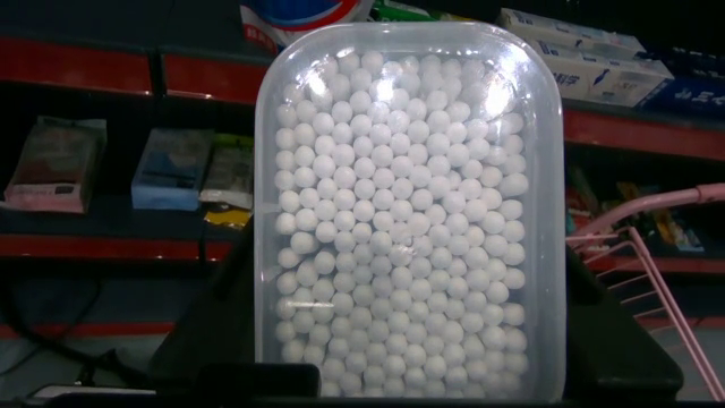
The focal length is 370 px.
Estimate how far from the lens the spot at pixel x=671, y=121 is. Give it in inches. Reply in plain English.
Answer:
The camera sees the spot at pixel x=671, y=121 at a depth of 19.9 inches.
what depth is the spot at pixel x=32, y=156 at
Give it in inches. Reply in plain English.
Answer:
From the viewpoint of this photo, the spot at pixel x=32, y=156 is 27.2 inches away.
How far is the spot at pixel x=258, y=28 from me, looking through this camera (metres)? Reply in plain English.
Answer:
The spot at pixel x=258, y=28 is at a depth of 0.373 metres.
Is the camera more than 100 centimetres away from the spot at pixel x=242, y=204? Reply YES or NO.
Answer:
NO.
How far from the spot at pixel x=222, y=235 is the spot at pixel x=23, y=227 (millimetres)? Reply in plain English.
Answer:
The spot at pixel x=222, y=235 lies at a distance from the spot at pixel x=23, y=227 of about 342 millimetres.
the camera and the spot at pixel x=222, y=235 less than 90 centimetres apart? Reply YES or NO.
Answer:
YES.
